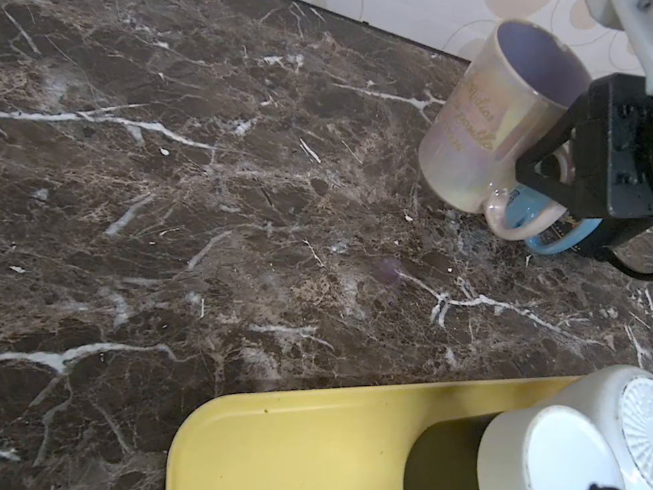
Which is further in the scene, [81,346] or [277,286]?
[277,286]

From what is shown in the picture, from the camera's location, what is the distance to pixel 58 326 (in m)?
0.268

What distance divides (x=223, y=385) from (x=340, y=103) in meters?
0.276

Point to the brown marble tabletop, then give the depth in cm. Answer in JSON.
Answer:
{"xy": [68, 171], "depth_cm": 31.5}

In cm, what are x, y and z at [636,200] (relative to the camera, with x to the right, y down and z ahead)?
(16.1, -2.1, 22.3)

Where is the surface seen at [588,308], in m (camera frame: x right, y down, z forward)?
(0.268, 0.061, 0.439)

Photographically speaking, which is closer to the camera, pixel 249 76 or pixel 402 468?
pixel 402 468

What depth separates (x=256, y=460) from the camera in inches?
10.46

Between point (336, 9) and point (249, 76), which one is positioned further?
point (336, 9)

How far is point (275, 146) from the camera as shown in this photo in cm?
39.0

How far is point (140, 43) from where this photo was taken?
389mm

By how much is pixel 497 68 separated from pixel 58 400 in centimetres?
32.7

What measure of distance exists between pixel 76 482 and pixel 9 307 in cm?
9.8

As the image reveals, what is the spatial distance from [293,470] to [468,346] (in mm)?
173

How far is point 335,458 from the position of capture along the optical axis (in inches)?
11.11

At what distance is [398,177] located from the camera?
0.426 metres

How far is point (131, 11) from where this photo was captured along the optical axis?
401mm

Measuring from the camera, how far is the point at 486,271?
410 mm
